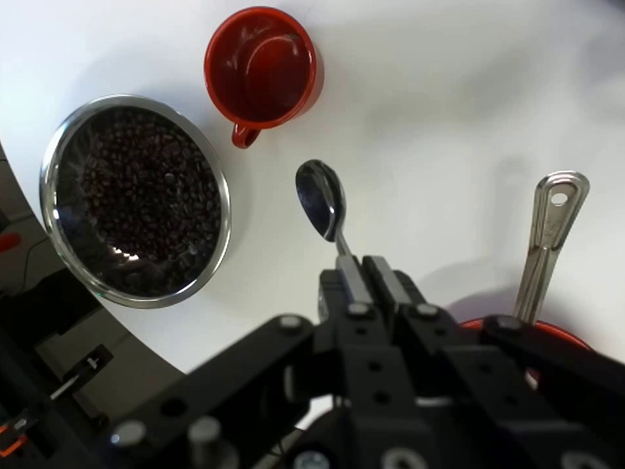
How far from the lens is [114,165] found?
1.543 ft

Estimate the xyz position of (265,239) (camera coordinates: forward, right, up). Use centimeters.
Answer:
(49.6, -5.0, -0.5)

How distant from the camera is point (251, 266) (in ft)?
1.665

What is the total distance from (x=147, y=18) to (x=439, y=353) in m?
0.466

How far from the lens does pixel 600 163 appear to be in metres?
0.422

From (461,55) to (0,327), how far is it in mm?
526

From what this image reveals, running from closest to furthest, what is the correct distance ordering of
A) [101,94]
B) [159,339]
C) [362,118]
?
1. [362,118]
2. [101,94]
3. [159,339]

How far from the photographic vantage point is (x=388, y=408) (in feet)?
0.285

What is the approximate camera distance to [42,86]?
1.643 ft

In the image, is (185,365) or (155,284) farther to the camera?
(185,365)

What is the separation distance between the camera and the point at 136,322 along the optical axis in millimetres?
556

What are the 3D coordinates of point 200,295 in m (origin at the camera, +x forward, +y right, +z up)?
(0.528, -0.126, -0.068)

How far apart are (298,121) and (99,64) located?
0.720ft

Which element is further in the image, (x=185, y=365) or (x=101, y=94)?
(x=185, y=365)

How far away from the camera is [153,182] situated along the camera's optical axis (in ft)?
1.585

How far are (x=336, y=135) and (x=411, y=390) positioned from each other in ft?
1.255

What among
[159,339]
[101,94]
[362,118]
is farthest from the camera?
[159,339]

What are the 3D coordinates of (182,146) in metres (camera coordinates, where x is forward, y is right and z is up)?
(0.457, -0.127, 0.086)

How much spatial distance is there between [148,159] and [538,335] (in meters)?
0.430

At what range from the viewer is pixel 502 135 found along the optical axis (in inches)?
16.93

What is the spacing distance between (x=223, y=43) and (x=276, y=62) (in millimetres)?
67

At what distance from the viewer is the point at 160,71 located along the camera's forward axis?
470mm

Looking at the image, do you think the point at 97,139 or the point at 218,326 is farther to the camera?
the point at 218,326
